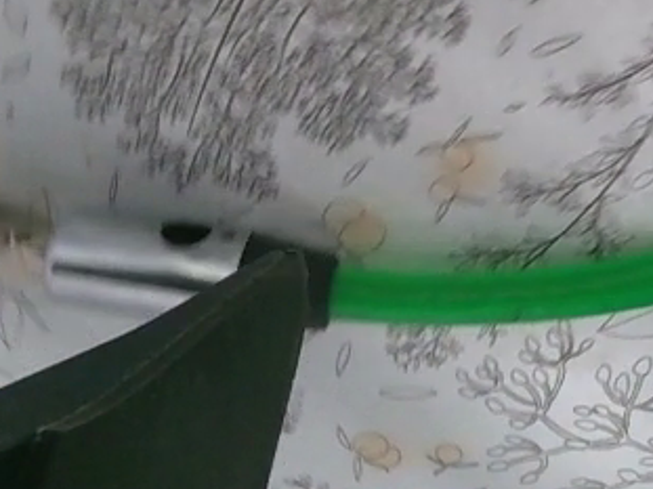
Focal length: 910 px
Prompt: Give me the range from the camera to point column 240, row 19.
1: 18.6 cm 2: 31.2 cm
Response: 1

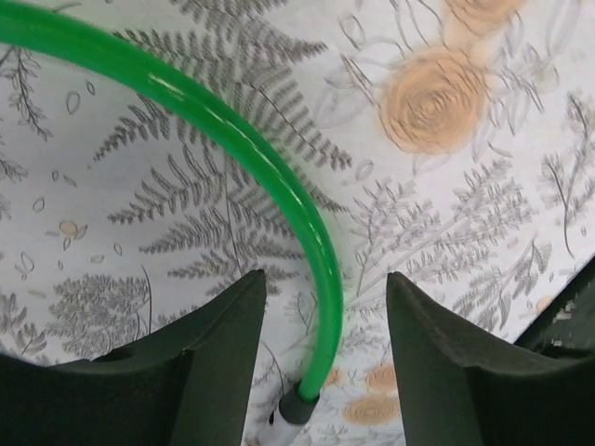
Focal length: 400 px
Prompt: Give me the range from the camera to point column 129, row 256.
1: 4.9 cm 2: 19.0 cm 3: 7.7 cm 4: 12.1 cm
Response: 2

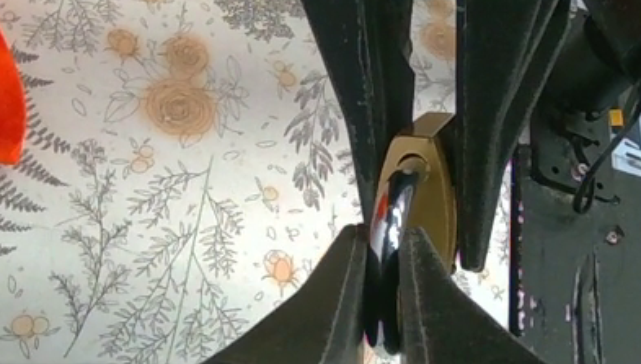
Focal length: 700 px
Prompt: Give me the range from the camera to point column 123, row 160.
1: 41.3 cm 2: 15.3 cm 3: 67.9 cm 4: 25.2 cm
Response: 1

